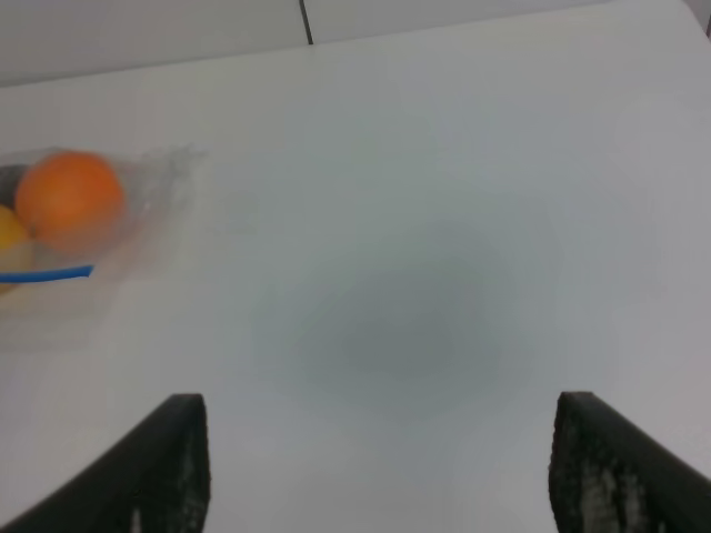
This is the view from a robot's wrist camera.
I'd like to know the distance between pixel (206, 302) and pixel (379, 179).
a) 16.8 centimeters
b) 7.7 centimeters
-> a
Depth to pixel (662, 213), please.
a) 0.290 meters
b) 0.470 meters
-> b
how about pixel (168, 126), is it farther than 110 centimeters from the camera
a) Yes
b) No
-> b
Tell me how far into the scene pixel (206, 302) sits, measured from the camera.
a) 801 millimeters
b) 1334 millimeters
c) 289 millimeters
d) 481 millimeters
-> d
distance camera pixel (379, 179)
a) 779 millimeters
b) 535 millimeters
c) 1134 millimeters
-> b
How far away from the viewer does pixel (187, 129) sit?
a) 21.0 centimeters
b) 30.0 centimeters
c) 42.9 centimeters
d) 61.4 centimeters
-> d
